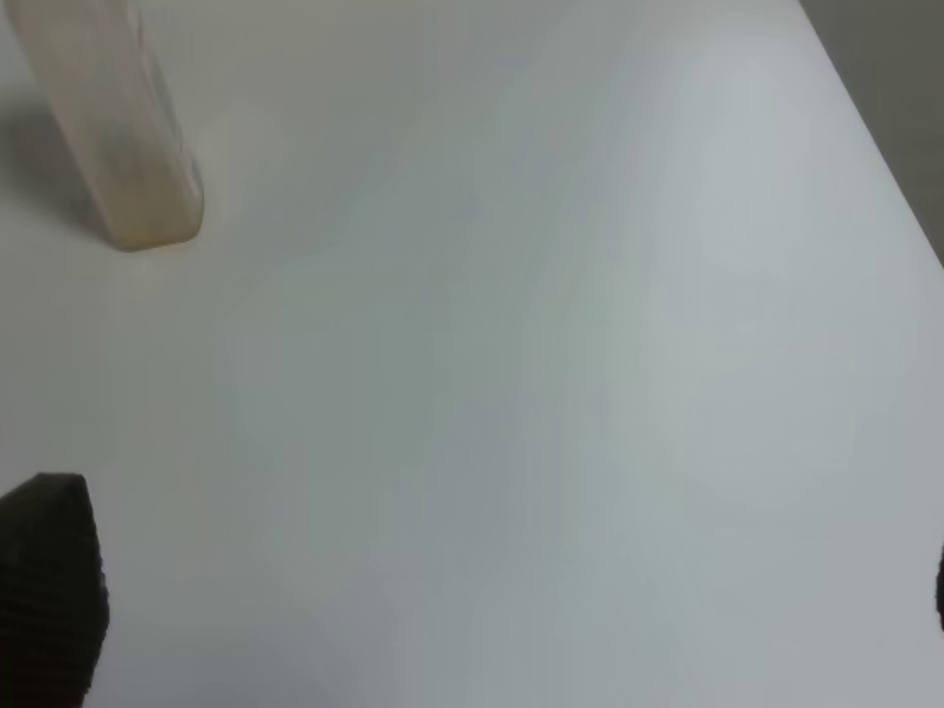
fingertip plane to the bottle: 30.5 cm
lateral correction for the bottle: left by 14.6 cm
